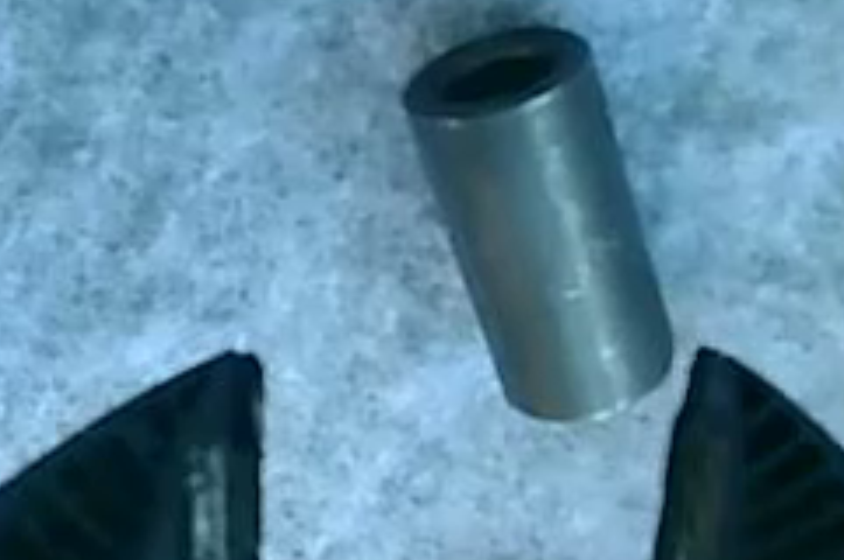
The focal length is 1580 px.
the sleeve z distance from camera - 14.2 centimeters.
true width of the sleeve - 1.7 centimeters.
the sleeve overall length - 3.8 centimeters.
